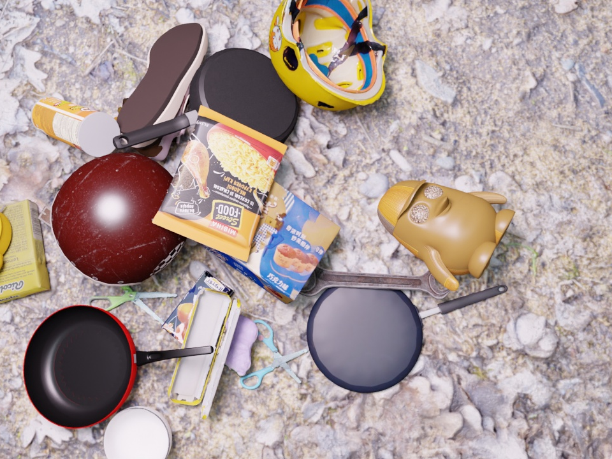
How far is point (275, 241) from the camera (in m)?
0.966
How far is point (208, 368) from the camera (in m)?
0.950
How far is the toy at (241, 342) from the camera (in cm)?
101.9
